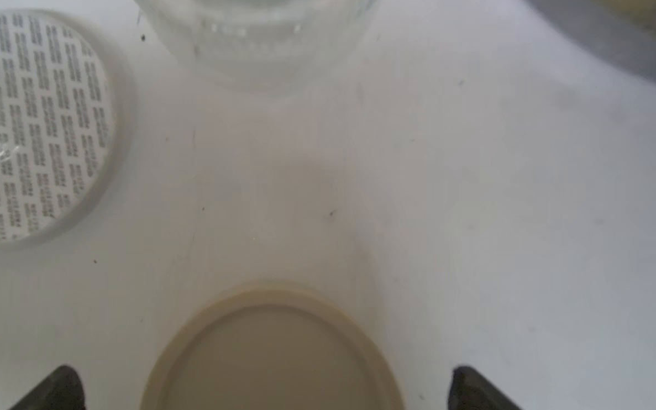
**Between point x=562, y=315 and point x=152, y=96, what's the distance in inches? Tell me briefly.**
Best guess: 6.4 inches.

**What's the distance from my viewpoint to point x=153, y=316 in inches? Tell me briefly.**
About 4.8 inches from the camera.

**how about point x=562, y=315, is it farther than 2.6 inches from the camera**
Yes.

**Looking at this photo, what's the depth of point x=649, y=181 in inches? Tell me briefly.**
6.0 inches, roughly.

**Distance, point x=153, y=316 to point x=306, y=153 in inches? Tell me briefly.**
About 3.0 inches.

